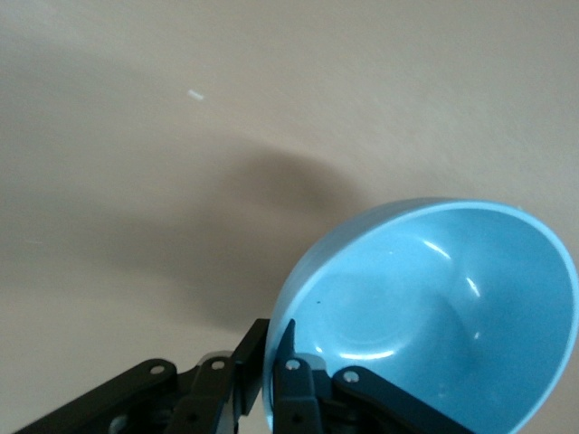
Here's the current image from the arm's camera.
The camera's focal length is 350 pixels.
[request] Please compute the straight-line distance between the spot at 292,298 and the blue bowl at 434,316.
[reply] 102 mm
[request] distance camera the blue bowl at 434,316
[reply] 185 mm
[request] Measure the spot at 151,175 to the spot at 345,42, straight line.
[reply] 141 mm
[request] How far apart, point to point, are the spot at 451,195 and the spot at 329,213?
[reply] 89 mm
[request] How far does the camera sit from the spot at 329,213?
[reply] 240 mm
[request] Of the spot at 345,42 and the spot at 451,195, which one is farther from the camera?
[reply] The spot at 451,195
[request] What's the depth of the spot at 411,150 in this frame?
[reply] 233 mm
